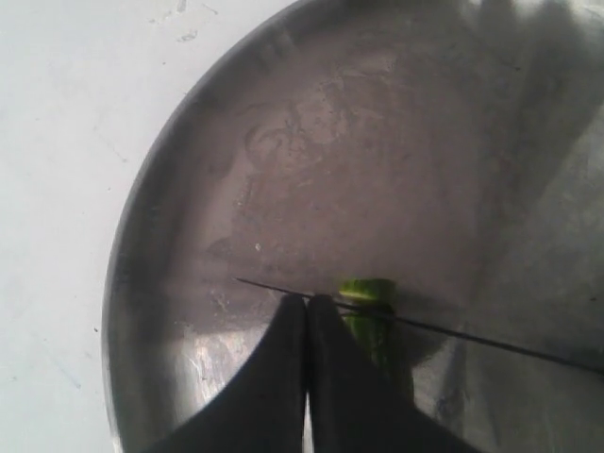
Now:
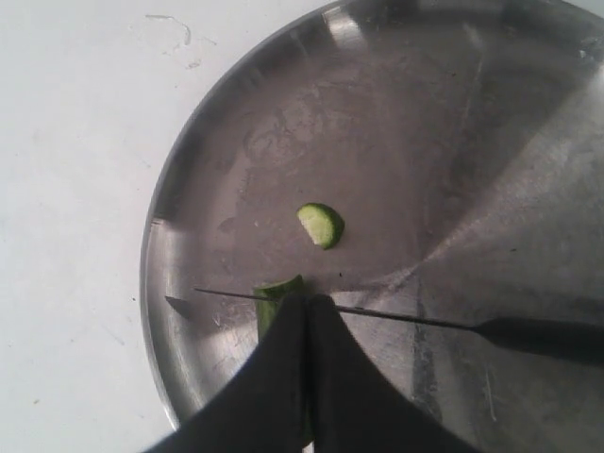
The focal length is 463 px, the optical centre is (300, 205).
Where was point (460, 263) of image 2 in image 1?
[522, 313]
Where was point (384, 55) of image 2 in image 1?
[429, 39]
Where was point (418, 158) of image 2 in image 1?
[470, 172]
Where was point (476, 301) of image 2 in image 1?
[543, 364]
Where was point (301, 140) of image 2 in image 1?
[319, 142]
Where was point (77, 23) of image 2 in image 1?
out of view
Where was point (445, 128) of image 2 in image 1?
[506, 136]
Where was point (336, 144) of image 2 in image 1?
[364, 150]
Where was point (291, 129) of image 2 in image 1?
[306, 128]
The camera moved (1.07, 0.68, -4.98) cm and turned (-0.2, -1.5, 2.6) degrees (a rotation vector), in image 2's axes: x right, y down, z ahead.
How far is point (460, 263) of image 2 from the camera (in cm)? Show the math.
In image 1: (522, 313)
Lens distortion: small
Corrected for the turn = (522, 313) rotated by (0.2, 1.5, -2.6) degrees = (542, 302)
Shift in x = 542 − 460 = 82 px
Pixels from centre = 542 − 300 = 242 px
Depth = (focal length × move right − pixels from centre × move ahead) / shift = (463 × 1.07 − 242 × (-4.98)) / 82 = (495.41 − (-1205.16)) / 82 = 1700.57 / 82 = 20.7 cm
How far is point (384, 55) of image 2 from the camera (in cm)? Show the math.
In image 1: (429, 39)
Lens distortion: small
Corrected for the turn = (429, 39) rotated by (0.2, 1.5, -2.6) degrees = (435, 30)
Shift in x = 435 − 384 = 51 px
Pixels from centre = 435 − 300 = 135 px
Depth = (focal length × move right − pixels from centre × move ahead) / shift = (463 × 1.07 − 135 × (-4.98)) / 51 = (495.41 − (-672.3)) / 51 = 1167.71 / 51 = 22.9 cm
